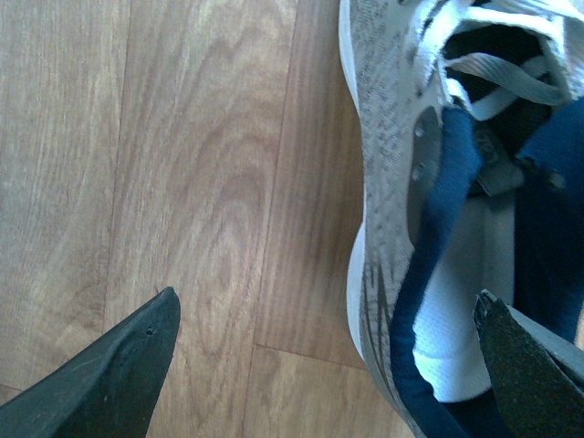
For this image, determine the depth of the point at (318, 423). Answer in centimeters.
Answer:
23.1 cm
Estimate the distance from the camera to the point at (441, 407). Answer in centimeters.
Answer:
10.8 cm
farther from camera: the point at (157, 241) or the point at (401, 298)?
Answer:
the point at (157, 241)
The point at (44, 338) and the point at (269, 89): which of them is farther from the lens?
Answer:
the point at (44, 338)
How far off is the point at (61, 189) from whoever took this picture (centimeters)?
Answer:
24.5 cm
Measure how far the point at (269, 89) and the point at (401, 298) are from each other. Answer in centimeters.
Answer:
15.6 cm
